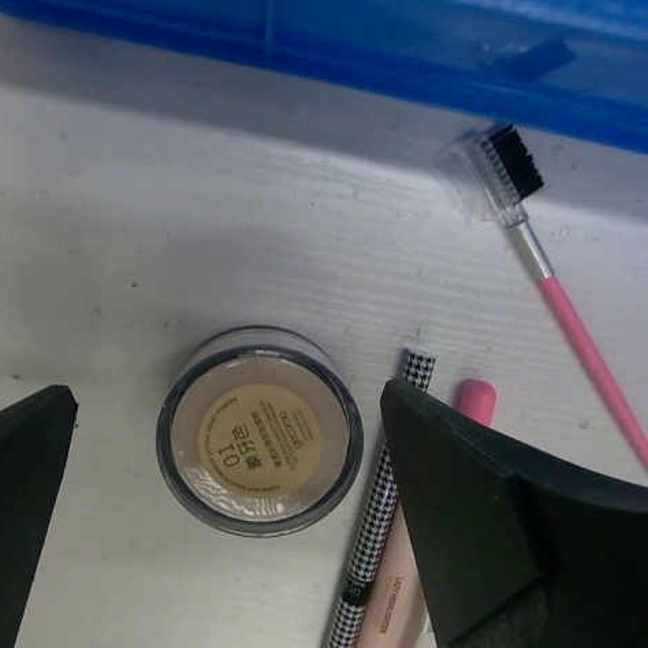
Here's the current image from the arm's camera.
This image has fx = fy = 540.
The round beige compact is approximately 2.4 in in width.
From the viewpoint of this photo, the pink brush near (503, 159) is 6.4 in away.
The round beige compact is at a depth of 6.3 in.
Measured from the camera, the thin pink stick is 6.9 in away.
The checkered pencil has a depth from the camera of 6.9 in.
